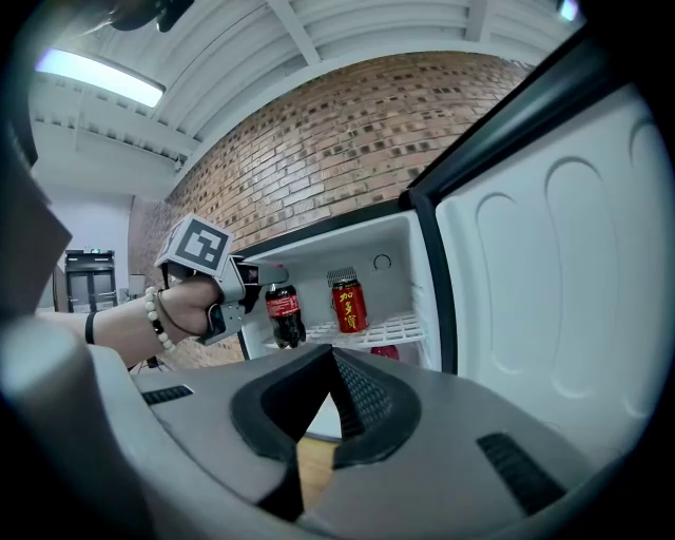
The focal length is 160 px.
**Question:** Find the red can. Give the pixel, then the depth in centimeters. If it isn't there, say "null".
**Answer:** (350,304), 31 cm

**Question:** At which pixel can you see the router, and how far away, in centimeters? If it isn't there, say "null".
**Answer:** null

